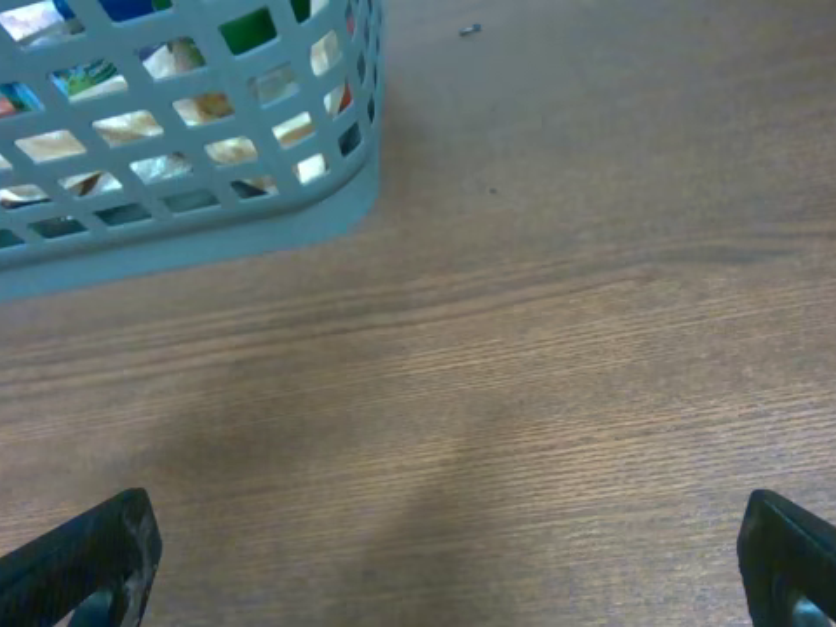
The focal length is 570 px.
- If we only count the gripper's forward direction, how far is the basket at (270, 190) from the fingertips?
A) 38.2 cm B) 21.4 cm
- B
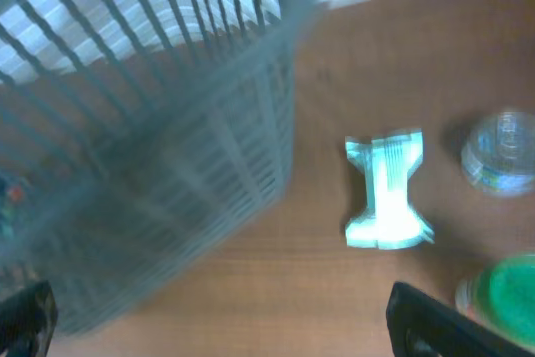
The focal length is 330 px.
- If we only count the gripper's forward direction, how far is the can at (503, 155) from the fingertips?
A) 6.9 cm B) 24.0 cm C) 12.9 cm D) 44.5 cm
- B
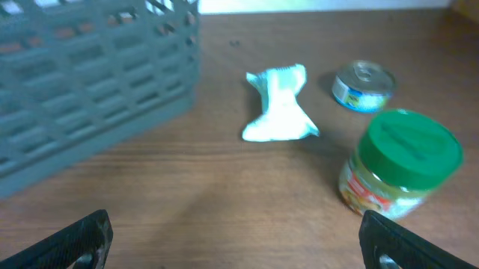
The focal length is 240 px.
- If we only count the gripper's forward direction, how far is the can at (364, 83) from the fingertips?
A) 25.0 cm B) 53.4 cm
- A
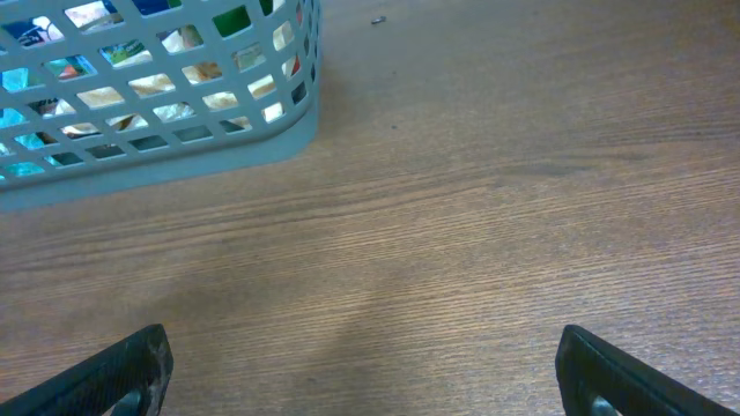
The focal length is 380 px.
- If we only count the gripper's forward direction, how far is the basket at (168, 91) from the fingertips?
A) 28.5 cm B) 19.1 cm C) 42.5 cm
- B
